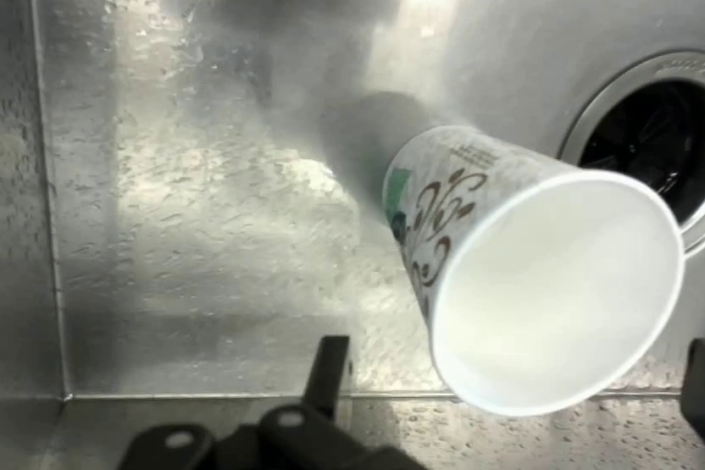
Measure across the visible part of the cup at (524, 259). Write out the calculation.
Real size ~ 8.3 cm
Edges: (479, 407), (555, 161)
Size in pixels = sqrt((555 - 479)**2 + (407 - 161)**2) = 257 px
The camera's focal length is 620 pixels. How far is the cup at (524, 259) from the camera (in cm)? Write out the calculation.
Depth = focal length * real size / size in pixels = 620 * 8.3 / 257 = 20.0 cm
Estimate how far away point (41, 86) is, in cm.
23.0
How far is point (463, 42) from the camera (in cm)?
25.8
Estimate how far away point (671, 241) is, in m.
0.20
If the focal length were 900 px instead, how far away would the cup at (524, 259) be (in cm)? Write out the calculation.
Depth = focal length * real size / size in pixels = 900 * 8.3 / 257 = 29.1 cm
